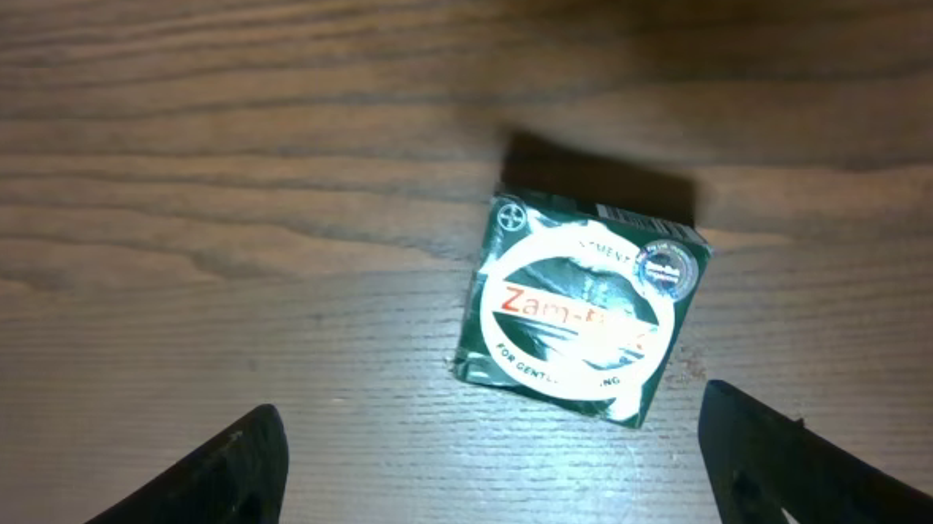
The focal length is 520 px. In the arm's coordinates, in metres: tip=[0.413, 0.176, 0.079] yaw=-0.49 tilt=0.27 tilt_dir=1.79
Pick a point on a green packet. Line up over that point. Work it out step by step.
Green packet: pixel (586, 277)
Where the gripper would land: (512, 323)
Error right in the image ≈ 0.020 m
Error up in the image ≈ 0.015 m
Image right, in the arm's axes = (cos(yaw), sin(yaw)) = (cos(-0.49), sin(-0.49)) = (0.882, -0.471)
Image up, in the arm's axes = (-sin(yaw), cos(yaw)) = (0.471, 0.882)
Move = error right · image right + error up · image up = 0.020 · (0.882, -0.471) + 0.015 · (0.471, 0.882) = (0.025, 0.004) m
Target = tip + move = (0.413, 0.176) + (0.025, 0.004) = (0.438, 0.180) m
Distance to move = √(0.025² + 0.004²) = 0.025 m
Already lined up (within 0.02 m)? 0.025 ≥ 0.02, so no
